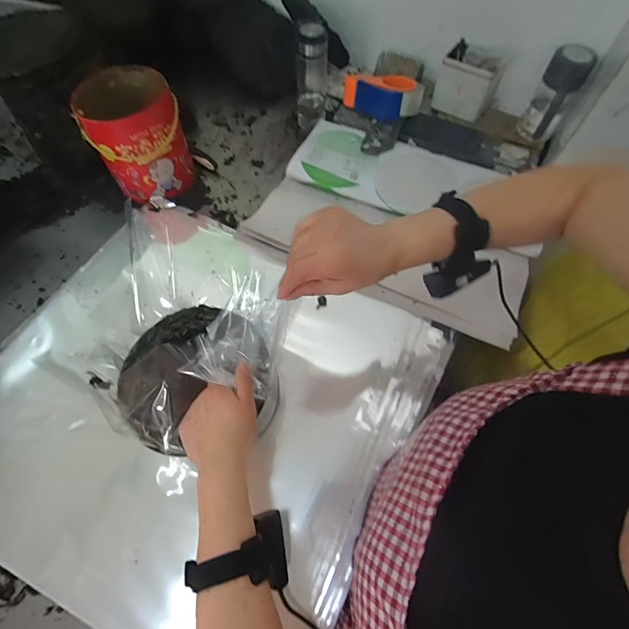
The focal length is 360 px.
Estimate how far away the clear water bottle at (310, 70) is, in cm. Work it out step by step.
Edges: (312, 21), (310, 130)
Real size ≈ 24.8 cm
Apparent size = √((312 - 310)² + (130 - 21)²) = 109 px
Depth = focal length × real size / apparent size = 360 × 24.8 / 109 = 81.9 cm
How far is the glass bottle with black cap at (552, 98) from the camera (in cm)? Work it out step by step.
Edges: (583, 45), (527, 139)
Real size ≈ 23.2 cm
Apparent size = √((583 - 527)² + (139 - 45)²) = 109 px
Depth = focal length × real size / apparent size = 360 × 23.2 / 109 = 76.6 cm
